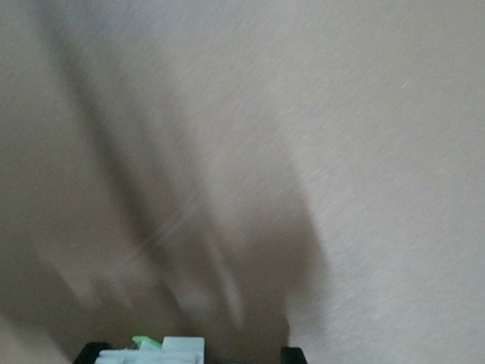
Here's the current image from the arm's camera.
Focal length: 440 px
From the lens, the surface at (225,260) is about 0.14 metres away.
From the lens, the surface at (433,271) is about 0.15 metres away.
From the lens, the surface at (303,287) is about 0.15 metres away.
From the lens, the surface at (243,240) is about 0.14 metres away.
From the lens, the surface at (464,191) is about 0.14 metres away.
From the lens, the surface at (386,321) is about 0.15 metres away.
